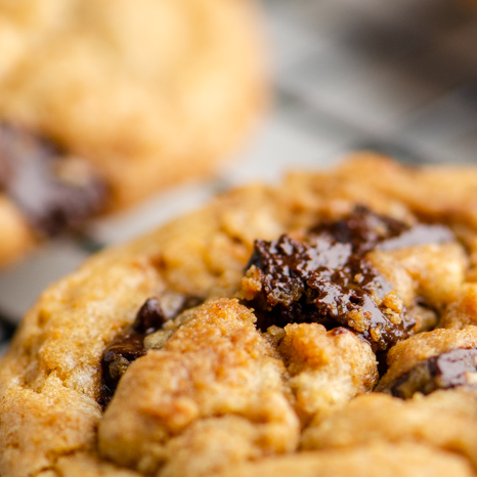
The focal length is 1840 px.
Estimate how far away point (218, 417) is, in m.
0.178
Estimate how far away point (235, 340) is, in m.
0.183
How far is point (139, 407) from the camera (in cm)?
17.7
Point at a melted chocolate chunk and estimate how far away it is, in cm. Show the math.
Pixel: (330, 279)
Opposite edges: (248, 275), (446, 229)
Span in pixels = sqrt((446 - 248)**2 + (275 - 229)**2) = 203 px
True span ~ 2.1 cm
Distance from the camera = focal length * true span / span in pixels = 1840 * 2.1 / 203 = 19.0 cm
